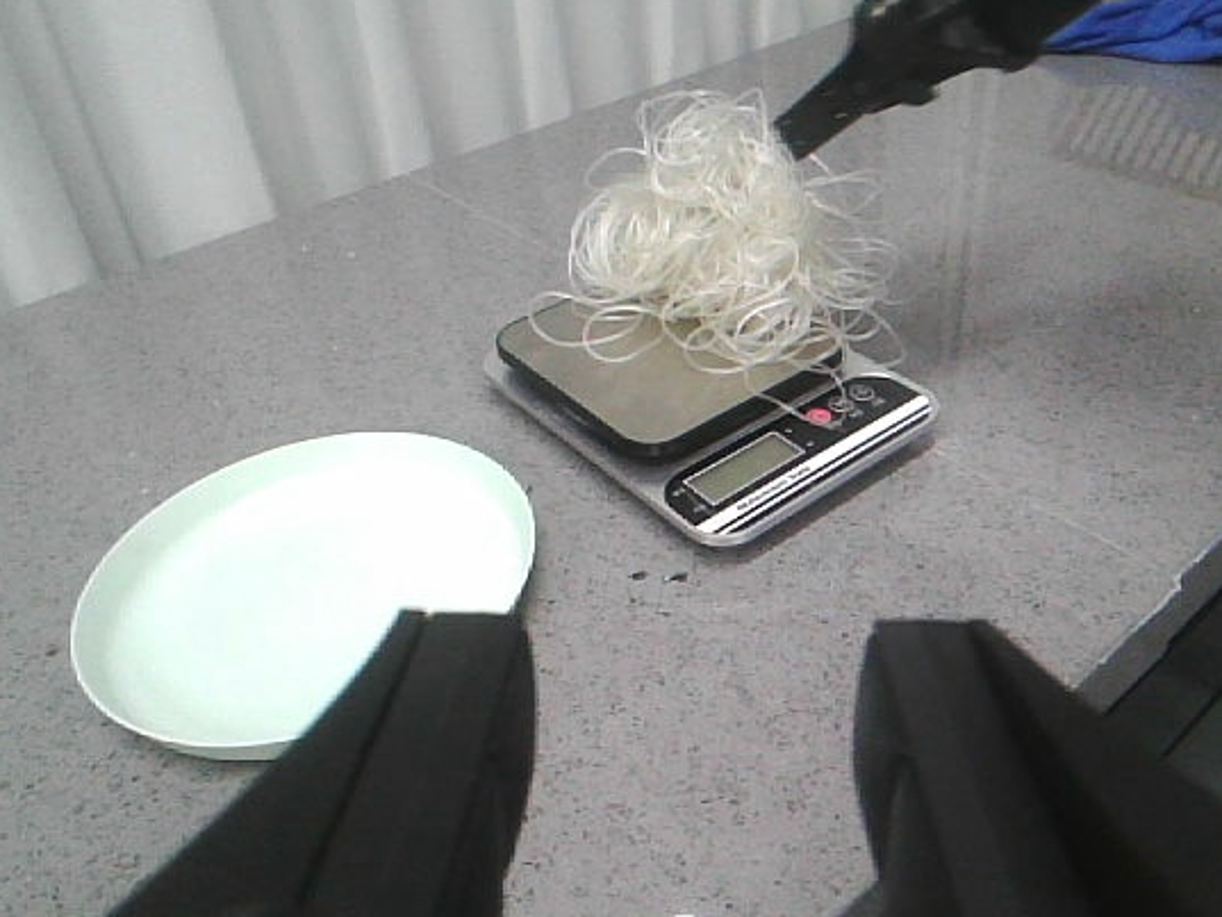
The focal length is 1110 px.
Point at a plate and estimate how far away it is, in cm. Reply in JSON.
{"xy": [253, 592], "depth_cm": 47.1}
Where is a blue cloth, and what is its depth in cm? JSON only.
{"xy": [1193, 26], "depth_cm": 96.4}
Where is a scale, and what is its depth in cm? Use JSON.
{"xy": [724, 456], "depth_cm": 49.9}
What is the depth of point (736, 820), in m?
0.373
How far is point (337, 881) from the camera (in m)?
0.078
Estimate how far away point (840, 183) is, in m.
0.789
